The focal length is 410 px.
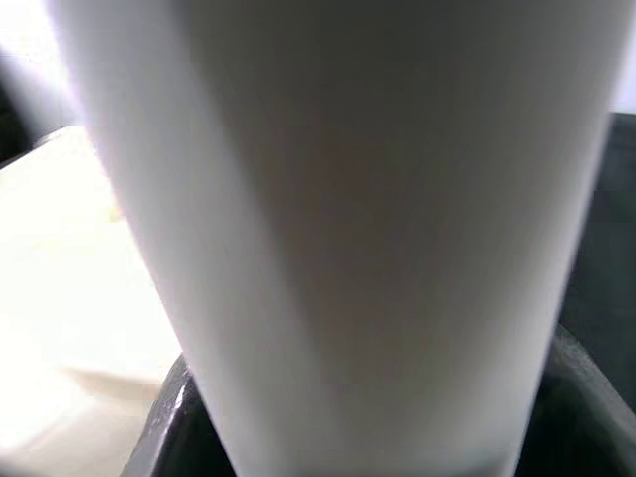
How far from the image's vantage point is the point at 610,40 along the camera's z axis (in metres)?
0.04

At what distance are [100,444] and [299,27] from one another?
0.25 metres

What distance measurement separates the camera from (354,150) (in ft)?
0.14

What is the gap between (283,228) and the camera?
0.05 meters

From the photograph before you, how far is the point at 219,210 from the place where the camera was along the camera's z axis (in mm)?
47

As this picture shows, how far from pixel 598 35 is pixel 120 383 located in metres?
0.27

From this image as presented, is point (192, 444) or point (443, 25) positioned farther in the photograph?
point (192, 444)

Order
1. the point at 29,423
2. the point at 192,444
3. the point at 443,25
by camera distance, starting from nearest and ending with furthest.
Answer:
1. the point at 443,25
2. the point at 192,444
3. the point at 29,423

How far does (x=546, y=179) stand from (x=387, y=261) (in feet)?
0.07

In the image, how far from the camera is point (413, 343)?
0.174 feet

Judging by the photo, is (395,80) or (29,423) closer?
(395,80)

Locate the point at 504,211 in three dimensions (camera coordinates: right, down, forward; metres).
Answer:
(0.022, -0.003, 0.048)

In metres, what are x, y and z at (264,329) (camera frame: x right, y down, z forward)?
(-0.007, 0.012, 0.054)

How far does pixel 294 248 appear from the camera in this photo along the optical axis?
48 mm

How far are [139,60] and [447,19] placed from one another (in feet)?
0.10

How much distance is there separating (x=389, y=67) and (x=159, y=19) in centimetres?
2.3

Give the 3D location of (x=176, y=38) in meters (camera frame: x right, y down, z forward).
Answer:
(-0.014, -0.020, 0.040)

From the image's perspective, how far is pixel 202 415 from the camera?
6.2 centimetres

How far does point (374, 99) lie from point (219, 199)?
0.02 metres

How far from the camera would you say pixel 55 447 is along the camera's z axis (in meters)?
0.21

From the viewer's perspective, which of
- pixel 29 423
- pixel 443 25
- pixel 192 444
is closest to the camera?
pixel 443 25

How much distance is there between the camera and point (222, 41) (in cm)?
3.9

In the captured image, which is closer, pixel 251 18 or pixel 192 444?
pixel 251 18
